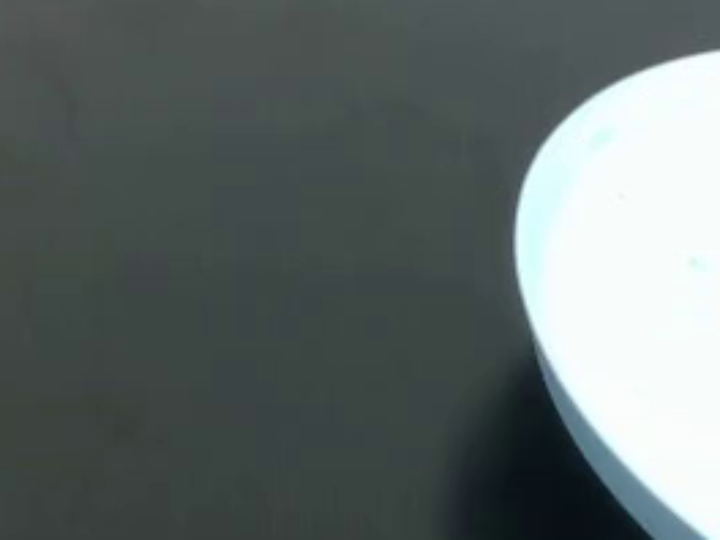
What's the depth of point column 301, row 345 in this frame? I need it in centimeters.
About 34.1 centimeters
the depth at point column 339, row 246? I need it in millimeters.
About 369 millimeters
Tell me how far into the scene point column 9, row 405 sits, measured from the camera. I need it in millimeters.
About 316 millimeters
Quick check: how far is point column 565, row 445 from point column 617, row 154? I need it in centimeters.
About 6.2 centimeters
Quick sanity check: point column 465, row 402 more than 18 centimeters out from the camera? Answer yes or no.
Yes
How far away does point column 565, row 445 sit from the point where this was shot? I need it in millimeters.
About 324 millimeters
